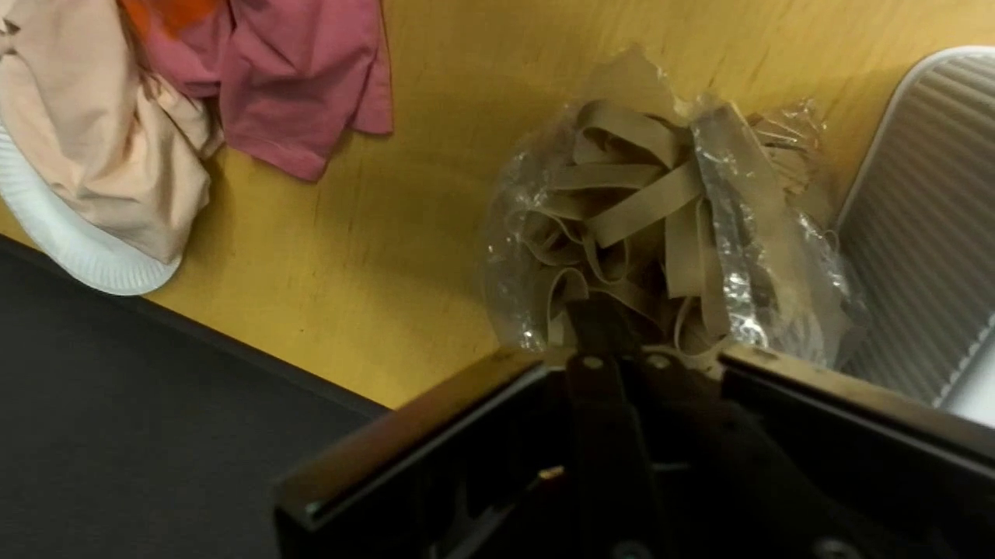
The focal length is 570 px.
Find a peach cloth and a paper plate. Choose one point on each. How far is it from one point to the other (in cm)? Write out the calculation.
Peach cloth: pixel (112, 134), depth ≈ 38.4 cm
Paper plate: pixel (102, 261), depth ≈ 53.4 cm
Gap in the image plane ≈ 13.7 cm
Depth gap = 53.4 - 38.4 = 15.0 cm
Straight-line distance = √(gap in the image plane² + depth gap²) = √(13.7² + 15.0²) = 20.3 cm
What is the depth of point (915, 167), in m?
0.260
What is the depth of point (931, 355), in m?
0.210
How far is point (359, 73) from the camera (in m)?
0.376
